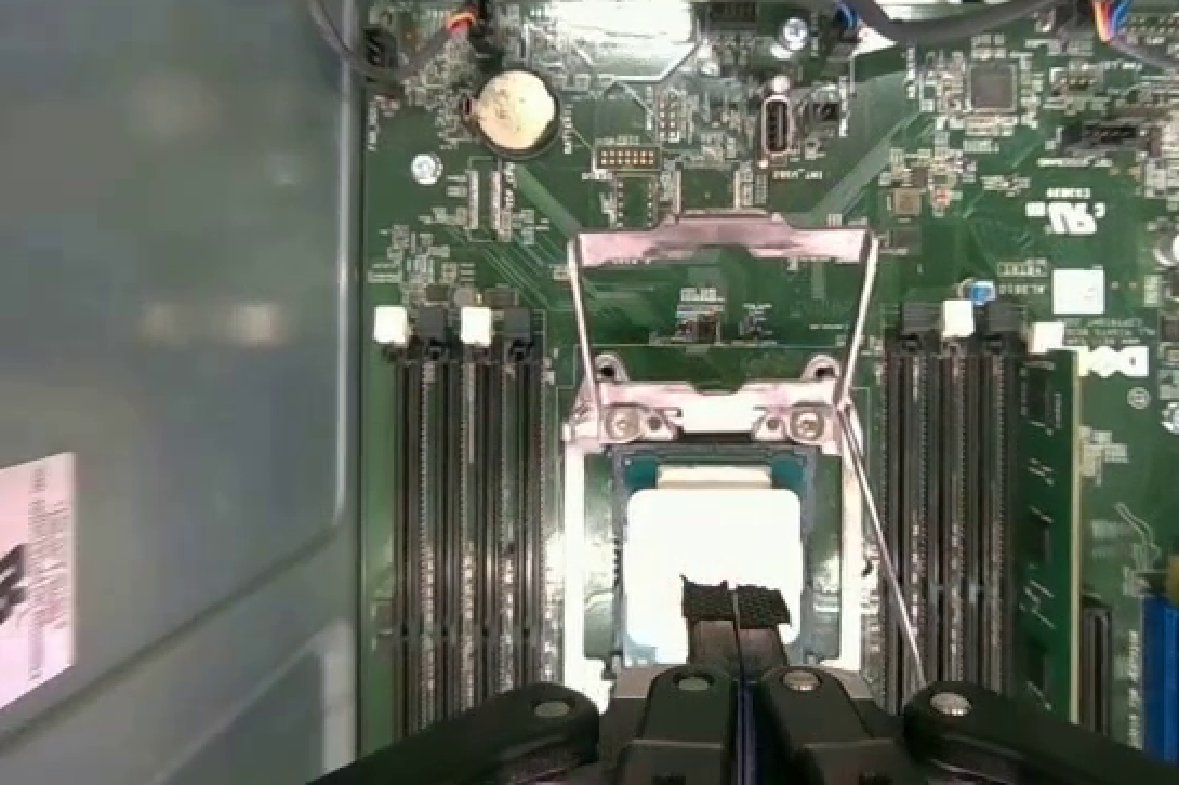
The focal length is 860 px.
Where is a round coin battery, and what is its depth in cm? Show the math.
Location: (509, 107)
Edges: (486, 82), (545, 142)
Span in pixels = sqrt((545 - 486)^2 + (142 - 82)^2) = 84 px
Real span: about 2.2 cm
Depth = focal length * real span / span in pixels = 860 * 2.2 / 84 = 22.5 cm
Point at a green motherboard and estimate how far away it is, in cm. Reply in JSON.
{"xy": [1076, 230], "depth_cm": 22.3}
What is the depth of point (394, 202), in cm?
22.2
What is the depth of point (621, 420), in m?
0.22
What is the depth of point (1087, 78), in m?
0.22
